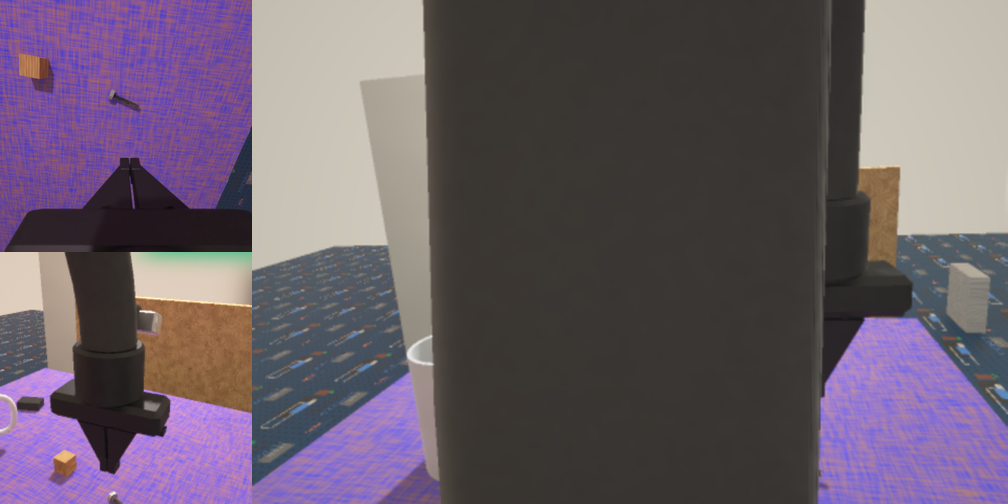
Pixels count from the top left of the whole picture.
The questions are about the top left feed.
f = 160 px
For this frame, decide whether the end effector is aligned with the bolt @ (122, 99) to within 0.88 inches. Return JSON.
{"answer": false}

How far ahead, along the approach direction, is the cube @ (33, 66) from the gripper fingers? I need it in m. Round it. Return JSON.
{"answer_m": 0.07}

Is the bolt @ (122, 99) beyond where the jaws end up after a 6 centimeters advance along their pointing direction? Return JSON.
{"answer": true}

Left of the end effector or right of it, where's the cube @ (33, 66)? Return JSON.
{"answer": "left"}

